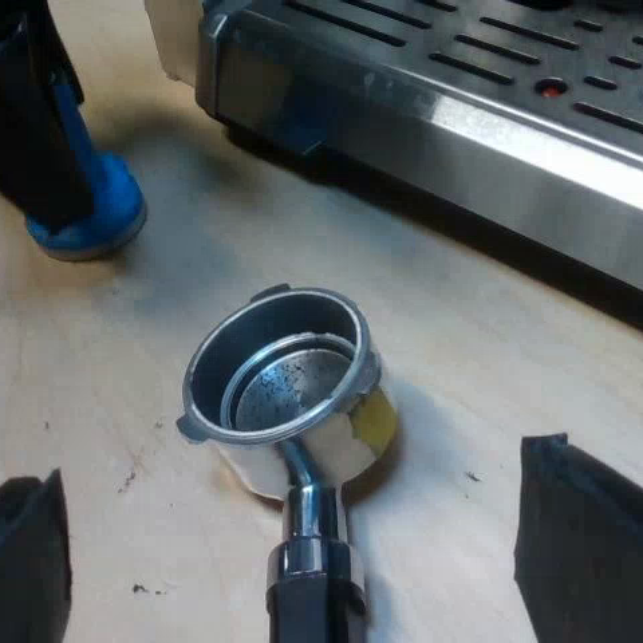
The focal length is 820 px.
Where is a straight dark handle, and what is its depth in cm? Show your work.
Pixel: (311, 608)
Edges: (268, 608), (365, 608)
Apparent size = 365 - 268 = 97 px
Real size: about 2.5 cm
Distance = focal length * real size / apparent size = 820 * 2.5 / 97 = 21.1 cm
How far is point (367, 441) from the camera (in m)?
0.234
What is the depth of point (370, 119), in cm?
31.2
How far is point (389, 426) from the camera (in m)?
0.239
